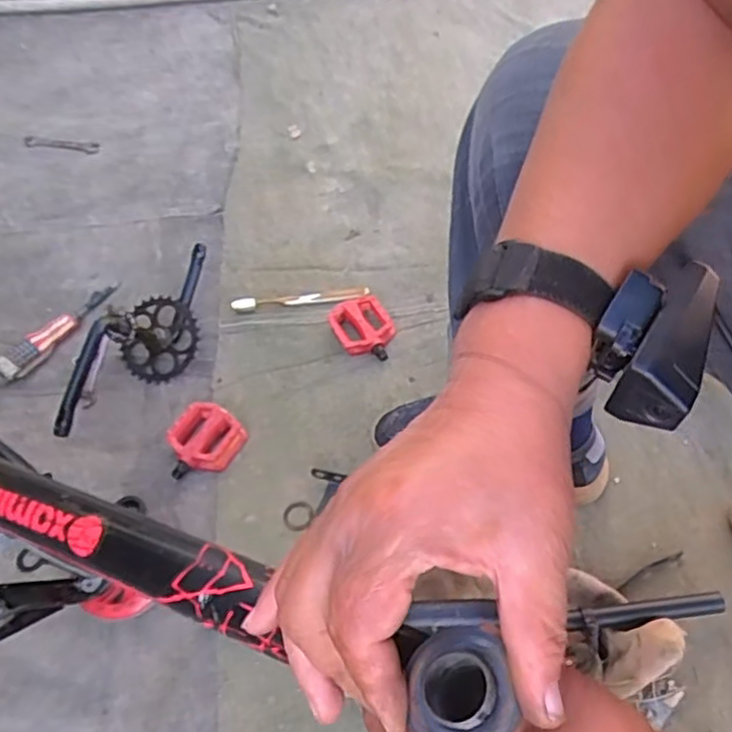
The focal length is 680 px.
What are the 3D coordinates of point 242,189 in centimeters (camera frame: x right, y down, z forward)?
(-17.7, -25.6, 108.5)

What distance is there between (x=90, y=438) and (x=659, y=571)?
2.226 ft

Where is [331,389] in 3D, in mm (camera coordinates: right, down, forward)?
(-39, 33, 861)

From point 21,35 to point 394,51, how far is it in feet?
2.136

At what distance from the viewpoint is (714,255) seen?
0.351 m

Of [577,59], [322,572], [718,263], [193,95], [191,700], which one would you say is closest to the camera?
[322,572]

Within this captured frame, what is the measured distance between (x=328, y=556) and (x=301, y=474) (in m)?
0.562

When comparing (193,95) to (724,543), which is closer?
(724,543)

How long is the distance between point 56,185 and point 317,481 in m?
0.671

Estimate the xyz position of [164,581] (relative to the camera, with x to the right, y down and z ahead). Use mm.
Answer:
(-95, 104, 326)

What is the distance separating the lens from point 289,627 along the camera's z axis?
0.784 feet

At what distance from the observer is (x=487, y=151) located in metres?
0.406

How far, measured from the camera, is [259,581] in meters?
0.312

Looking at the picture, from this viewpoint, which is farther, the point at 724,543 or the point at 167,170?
the point at 167,170

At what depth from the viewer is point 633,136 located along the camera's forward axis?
274 millimetres

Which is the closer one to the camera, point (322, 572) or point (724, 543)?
point (322, 572)

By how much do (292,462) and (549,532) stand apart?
591 millimetres

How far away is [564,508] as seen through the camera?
0.766 ft

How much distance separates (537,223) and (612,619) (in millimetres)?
485

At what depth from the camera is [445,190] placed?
1.049 metres

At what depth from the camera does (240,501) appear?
30.72 inches

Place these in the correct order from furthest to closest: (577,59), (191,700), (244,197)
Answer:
(244,197) > (191,700) > (577,59)

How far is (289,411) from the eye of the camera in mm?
835
